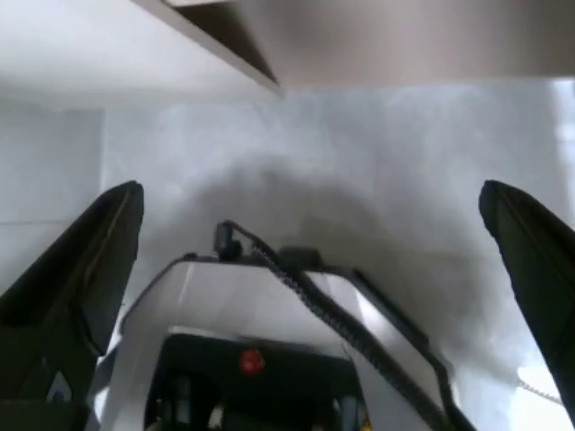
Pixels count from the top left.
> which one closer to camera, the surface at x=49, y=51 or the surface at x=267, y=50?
surface at x=49, y=51
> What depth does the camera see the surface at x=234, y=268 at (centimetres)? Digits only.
57.0
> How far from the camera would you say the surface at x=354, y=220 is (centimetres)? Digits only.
76.2
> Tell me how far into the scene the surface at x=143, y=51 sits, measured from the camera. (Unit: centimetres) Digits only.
47.3
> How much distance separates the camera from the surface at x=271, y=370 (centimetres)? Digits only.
56.3
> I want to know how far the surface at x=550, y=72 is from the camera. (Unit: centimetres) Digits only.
54.8
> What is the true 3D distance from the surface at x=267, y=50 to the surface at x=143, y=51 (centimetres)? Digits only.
22.7
